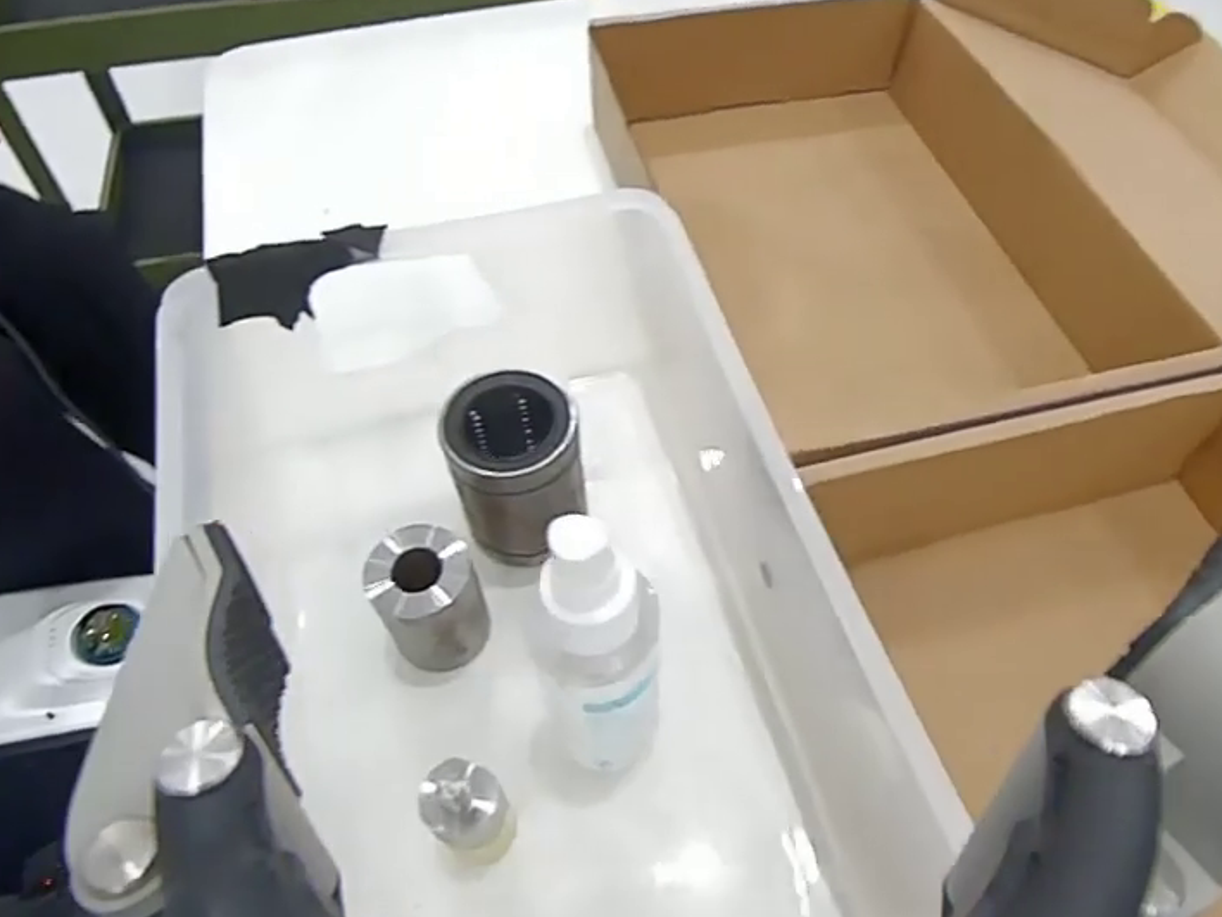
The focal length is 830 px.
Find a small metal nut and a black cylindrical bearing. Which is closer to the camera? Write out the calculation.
Small metal nut: pixel (465, 805), depth ≈ 26.7 cm
Black cylindrical bearing: pixel (506, 463), depth ≈ 29.5 cm
Depths: 26.7 < 29.5
Closer: small metal nut
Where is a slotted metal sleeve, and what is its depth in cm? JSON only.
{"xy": [422, 596], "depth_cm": 28.7}
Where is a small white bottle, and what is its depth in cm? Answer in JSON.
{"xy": [598, 658], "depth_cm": 22.6}
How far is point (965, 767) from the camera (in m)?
0.306
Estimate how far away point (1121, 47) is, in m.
0.569
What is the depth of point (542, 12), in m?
0.604
